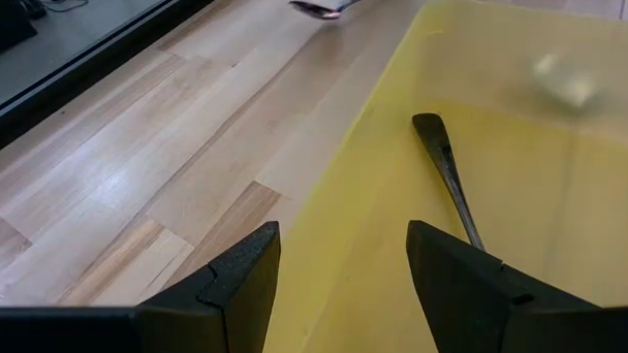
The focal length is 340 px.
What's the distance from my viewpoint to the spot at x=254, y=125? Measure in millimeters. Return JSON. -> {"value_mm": 240}
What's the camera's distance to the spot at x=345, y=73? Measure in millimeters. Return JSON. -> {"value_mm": 265}
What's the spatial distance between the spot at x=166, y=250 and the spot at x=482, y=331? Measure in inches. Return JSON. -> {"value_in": 6.7}
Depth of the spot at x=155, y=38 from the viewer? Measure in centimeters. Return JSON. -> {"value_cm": 31.7}
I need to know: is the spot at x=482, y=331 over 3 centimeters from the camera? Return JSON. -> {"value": true}
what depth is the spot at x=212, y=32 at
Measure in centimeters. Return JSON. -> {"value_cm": 31.6}
